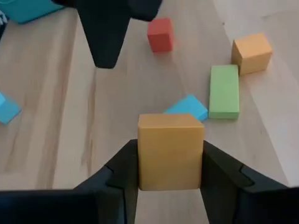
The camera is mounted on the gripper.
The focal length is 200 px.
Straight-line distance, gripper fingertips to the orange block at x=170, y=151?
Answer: 2.0 cm
